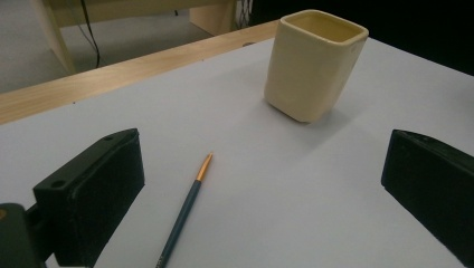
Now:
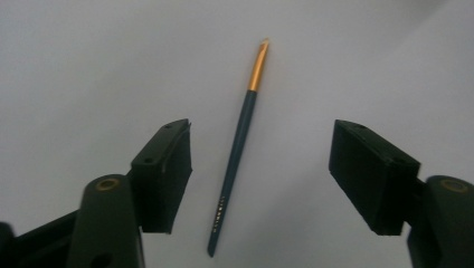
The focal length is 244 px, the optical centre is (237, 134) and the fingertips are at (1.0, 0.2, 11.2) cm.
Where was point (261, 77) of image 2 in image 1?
[205, 173]
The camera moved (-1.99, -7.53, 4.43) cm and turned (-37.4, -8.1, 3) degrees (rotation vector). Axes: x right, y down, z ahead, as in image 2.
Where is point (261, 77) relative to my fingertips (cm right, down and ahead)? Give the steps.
Same point in image 1: (205, 173)
Lens distortion: small
Corrected for the turn = (205, 173) rotated by (37.4, 8.1, -3) degrees = (237, 4)
Disparity in y = 4 - 77 = -73 px
Pixels from centre = 4 - 134 = -130 px
Depth = (focal length * move down - pixels from centre * move ahead) / disparity = (244 * (-7.53) - (-130) * 4.43) / (-73) = (-1837.32 - (-575.9)) / (-73) = -1261.42 / (-73) = 17.3 cm
Right of the camera = (x - centre x) * depth / focal length = (261 - 237) * 17.3 / 244 = 1.7 cm
Down from the camera = (y - centre y) * depth / focal length = (77 - 134) * 17.3 / 244 = -4.0 cm
Offset = (right, down, depth) - fingertips = (1.7, -4.0, 17.3) - (1.0, 0.2, 11.2) = (0.7, -4.2, 6.1) cm
Between the fingers? no
